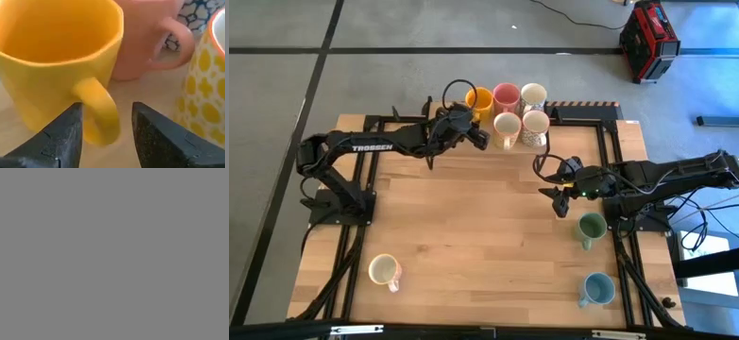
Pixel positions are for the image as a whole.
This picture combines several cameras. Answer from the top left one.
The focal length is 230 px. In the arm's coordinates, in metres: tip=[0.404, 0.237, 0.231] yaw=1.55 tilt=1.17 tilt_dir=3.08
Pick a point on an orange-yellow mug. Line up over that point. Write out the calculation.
Orange-yellow mug: pixel (52, 47)
Going straight down, the gripper lands at: (103, 122)
Error right in the image ≈ -0.036 m
Error up in the image ≈ 0.086 m
Image right, in the arm's axes = (cos(yaw), sin(yaw)) = (cos(1.55), sin(1.55)) = (0.021, 1.000)
Image up, in the arm's axes = (-sin(yaw), cos(yaw)) = (-1.000, 0.021)
Move = error right × image right + error up × image up = -0.036 × (0.021, 1.000) + 0.086 × (-1.000, 0.021) = (-0.087, -0.034) m
Target = tip + move = (0.404, 0.237) + (-0.087, -0.034) = (0.317, 0.203) m
Length of the move = √((-0.087)² + (-0.034)²) = 0.093 m
Lined up before moving (within 0.02 m)? 0.093 ≥ 0.02, so no
